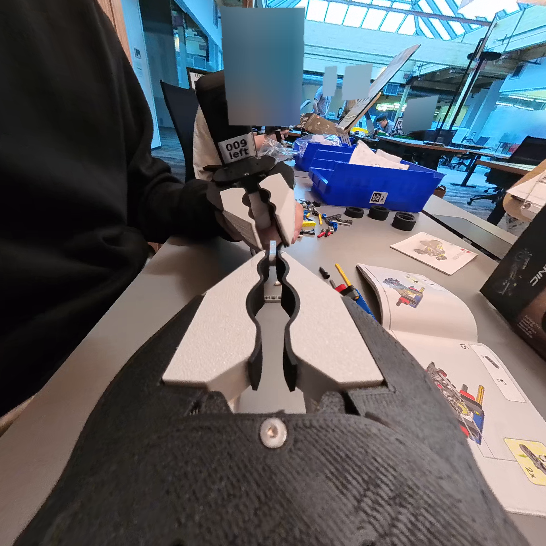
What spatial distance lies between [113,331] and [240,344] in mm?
193

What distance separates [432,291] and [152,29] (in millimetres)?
6123

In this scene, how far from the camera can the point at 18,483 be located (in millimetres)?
123

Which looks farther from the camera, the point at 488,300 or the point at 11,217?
the point at 488,300

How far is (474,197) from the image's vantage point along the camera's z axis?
374.1cm

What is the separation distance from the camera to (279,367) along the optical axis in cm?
19.8

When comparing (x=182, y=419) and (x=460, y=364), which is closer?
(x=182, y=419)

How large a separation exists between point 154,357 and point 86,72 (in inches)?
12.10

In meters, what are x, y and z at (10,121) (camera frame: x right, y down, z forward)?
(-0.200, -0.116, 0.175)

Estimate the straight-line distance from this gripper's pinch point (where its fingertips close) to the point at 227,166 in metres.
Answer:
0.170

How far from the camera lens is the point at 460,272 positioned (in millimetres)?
373

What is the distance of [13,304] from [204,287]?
0.517ft

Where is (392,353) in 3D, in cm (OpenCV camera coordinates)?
(3.7, 2.5, 7.1)

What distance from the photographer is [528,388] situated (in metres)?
0.207

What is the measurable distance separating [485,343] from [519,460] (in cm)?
12.0

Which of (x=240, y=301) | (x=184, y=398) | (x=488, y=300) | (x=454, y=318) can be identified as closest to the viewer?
(x=184, y=398)

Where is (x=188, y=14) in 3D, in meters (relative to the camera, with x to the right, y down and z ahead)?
(-1.637, -4.994, 4.433)

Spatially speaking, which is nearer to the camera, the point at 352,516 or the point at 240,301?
the point at 352,516

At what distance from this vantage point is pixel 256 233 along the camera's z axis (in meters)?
0.180

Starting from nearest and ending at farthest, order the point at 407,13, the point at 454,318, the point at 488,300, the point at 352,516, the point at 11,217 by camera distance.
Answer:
the point at 352,516 < the point at 11,217 < the point at 454,318 < the point at 488,300 < the point at 407,13

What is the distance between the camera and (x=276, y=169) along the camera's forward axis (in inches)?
9.60

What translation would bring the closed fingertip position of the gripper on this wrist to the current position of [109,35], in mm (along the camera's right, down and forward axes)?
(-179, -245, 97)

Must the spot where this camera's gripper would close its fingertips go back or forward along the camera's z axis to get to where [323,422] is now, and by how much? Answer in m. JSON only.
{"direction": "back", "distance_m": 0.101}

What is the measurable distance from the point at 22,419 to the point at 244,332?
0.181 meters

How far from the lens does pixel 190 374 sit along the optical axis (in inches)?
2.57

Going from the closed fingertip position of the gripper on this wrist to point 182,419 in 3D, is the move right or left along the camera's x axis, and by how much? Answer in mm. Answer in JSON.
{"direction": "left", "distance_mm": 20}

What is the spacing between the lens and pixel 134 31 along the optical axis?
3.612 meters
